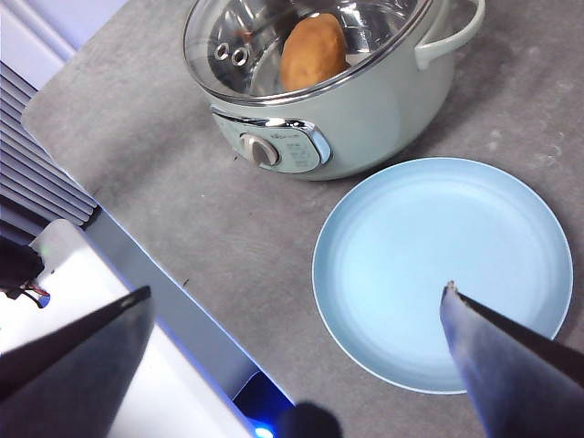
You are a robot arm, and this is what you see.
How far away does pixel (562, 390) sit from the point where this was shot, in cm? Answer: approx. 8.2 centimetres
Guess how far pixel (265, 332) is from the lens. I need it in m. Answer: approx. 0.384 metres
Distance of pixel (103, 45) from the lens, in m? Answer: approx. 0.721 metres
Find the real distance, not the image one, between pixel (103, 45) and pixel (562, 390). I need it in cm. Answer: approx. 82.2 centimetres
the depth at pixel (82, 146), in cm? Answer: approx. 61.2 centimetres
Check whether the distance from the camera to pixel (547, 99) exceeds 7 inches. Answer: yes
